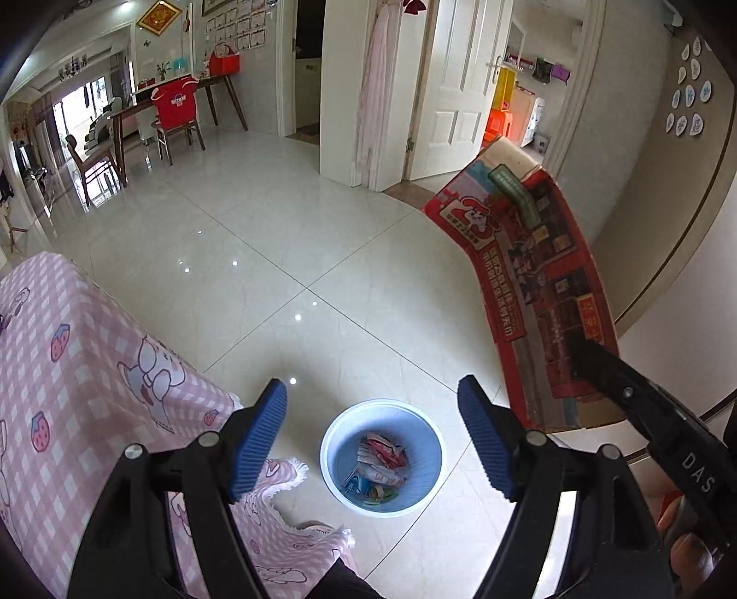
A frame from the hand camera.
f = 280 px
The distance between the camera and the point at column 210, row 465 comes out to 6.0 cm.
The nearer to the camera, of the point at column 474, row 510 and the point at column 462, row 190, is the point at column 462, row 190.
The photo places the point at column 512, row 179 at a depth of 14.1 cm.
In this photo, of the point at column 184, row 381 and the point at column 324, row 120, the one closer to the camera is the point at column 184, row 381.
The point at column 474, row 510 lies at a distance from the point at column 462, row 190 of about 80.8 cm.
